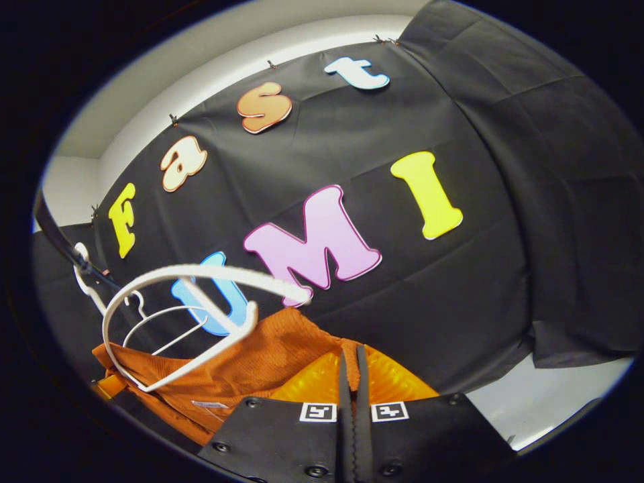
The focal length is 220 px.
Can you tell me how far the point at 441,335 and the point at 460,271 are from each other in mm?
256

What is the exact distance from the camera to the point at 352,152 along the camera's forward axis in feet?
1.942

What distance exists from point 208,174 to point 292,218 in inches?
14.58

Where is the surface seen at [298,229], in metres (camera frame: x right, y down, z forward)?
(-0.066, -0.037, 0.605)

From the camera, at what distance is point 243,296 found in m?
0.615

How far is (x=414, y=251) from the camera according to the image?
571 mm

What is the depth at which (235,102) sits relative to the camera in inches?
25.25

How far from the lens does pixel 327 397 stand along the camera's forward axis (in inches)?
2.87

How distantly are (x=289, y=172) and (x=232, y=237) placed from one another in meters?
0.280

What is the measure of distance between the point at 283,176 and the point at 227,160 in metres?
0.231

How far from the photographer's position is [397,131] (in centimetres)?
58.0

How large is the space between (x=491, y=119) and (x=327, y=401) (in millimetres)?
926

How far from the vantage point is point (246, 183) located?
626mm

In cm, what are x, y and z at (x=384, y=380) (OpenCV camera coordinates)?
(2.8, 7.9, 8.3)

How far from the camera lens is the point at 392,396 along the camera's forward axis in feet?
0.222

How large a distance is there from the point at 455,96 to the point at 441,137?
29.4 cm

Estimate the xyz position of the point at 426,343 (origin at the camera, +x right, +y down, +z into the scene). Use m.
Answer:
(0.334, 0.385, 0.576)

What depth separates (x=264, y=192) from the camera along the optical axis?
0.619m
